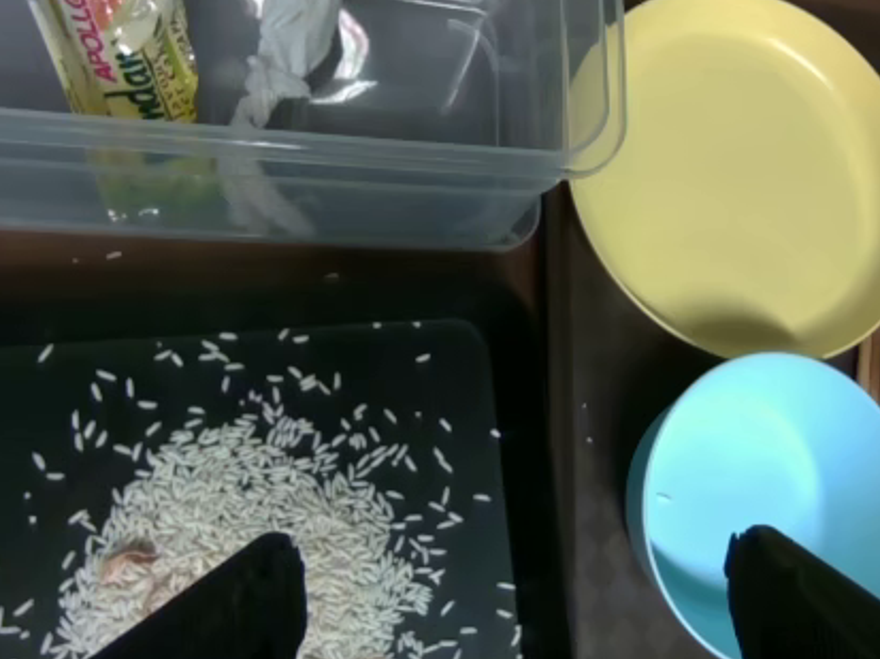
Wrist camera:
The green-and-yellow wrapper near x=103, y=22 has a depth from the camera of 24.8 cm.
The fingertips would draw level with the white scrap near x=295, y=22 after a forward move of 22.5 cm.
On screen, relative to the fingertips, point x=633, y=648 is lower.
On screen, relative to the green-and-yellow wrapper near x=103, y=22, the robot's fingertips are lower.
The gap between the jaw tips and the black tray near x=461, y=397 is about 19.5 cm.
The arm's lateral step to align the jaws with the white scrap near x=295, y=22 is 8.5 cm to the left.
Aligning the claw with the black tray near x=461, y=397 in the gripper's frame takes 2.0 cm to the left and 8.3 cm down.
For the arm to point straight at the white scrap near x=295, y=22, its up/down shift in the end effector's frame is 5.8 cm up.
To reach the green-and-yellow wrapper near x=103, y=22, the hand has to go left.
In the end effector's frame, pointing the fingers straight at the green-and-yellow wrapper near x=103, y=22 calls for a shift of 14.7 cm to the left and 6.0 cm up.
